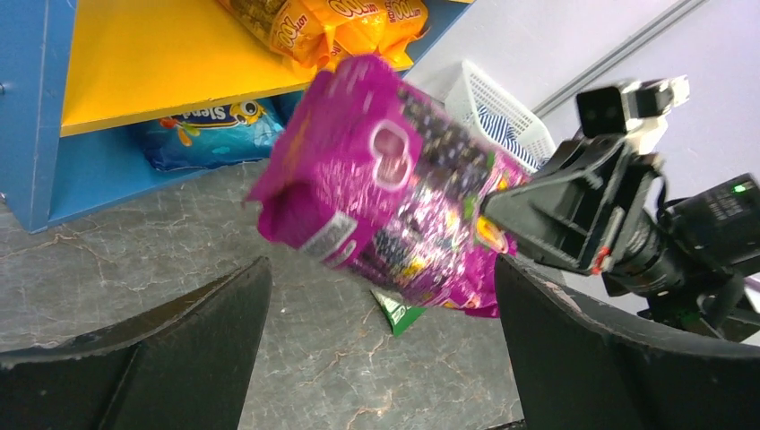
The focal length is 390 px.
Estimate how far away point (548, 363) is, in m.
0.10
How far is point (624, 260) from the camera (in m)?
0.29
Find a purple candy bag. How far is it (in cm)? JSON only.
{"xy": [381, 175], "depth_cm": 20.2}
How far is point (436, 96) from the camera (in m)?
0.95
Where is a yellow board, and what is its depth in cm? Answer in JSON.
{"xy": [167, 58], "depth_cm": 31.1}
